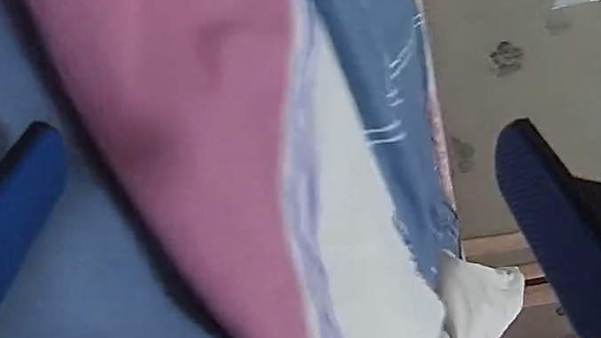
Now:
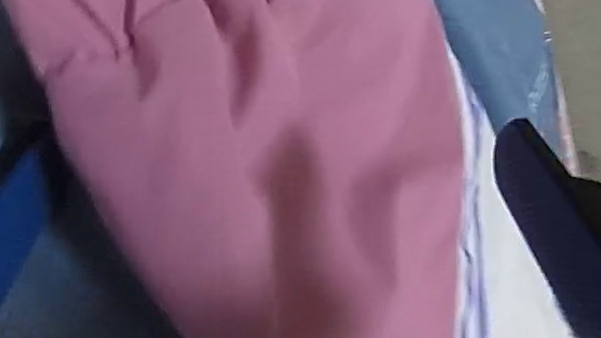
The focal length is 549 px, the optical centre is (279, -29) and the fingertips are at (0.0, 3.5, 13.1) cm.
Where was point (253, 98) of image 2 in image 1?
out of view
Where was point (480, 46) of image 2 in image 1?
out of view
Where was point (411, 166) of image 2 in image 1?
[241, 26]
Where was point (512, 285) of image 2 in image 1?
[344, 181]
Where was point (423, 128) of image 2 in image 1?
[255, 5]
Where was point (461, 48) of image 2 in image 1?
out of view
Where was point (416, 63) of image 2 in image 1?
out of view
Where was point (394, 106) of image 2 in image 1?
out of view
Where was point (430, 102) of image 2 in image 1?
out of view
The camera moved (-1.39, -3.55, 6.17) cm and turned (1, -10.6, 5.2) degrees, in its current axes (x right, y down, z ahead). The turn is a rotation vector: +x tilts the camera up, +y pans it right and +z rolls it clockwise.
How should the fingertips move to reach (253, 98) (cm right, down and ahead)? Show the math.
Same point in image 1: out of view, so can't triangulate
Depth by eye ≈ 11.2 cm
Right of the camera = (x - centre x) · depth / focal length = (253 - 279) · 11.2 / 549 = -0.5 cm
Down from the camera = (y - centre y) · depth / focal length = (98 - (-29)) · 11.2 / 549 = 2.6 cm
Offset = (right, down, depth) - fingertips = (-0.5, 2.6, 11.2) - (0.0, 3.5, 13.1) = (-0.5, -0.9, -1.9) cm
Is that point where the fingertips would close? maybe
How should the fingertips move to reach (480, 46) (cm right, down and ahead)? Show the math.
Same point in image 1: out of view, so can't triangulate
Depth by eye ≈ 34.6 cm
Right of the camera ≈ 13.4 cm
Down from the camera ≈ 5.0 cm
Offset = (right, down, depth) - fingertips = (13.4, 5.0, 34.6) - (0.0, 3.5, 13.1) = (13.4, 1.5, 21.5) cm
Is that point where the fingertips would close? no
